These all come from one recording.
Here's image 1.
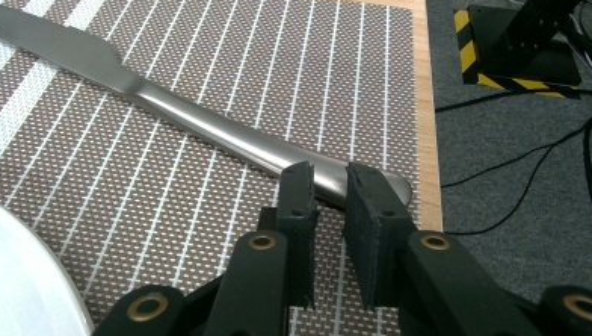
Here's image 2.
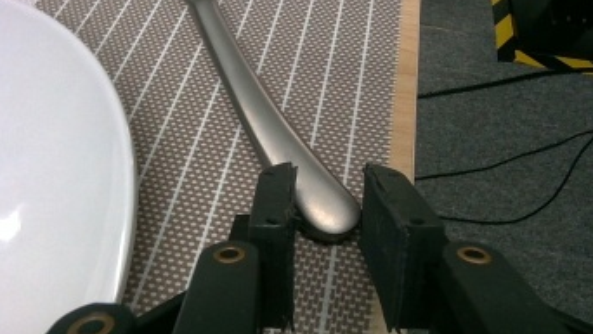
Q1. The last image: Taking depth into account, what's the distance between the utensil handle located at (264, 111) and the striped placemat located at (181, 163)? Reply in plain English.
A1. I'd say 3.2 cm.

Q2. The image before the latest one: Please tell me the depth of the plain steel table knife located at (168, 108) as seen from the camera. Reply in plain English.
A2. Looks like 12.6 cm.

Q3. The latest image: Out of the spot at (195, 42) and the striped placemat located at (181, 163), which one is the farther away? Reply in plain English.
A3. The farther one is the spot at (195, 42).

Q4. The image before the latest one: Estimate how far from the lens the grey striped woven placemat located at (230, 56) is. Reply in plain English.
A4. I'd say 14.7 cm.

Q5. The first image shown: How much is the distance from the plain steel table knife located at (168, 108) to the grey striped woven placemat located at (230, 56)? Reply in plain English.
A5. Just about 3.9 cm.

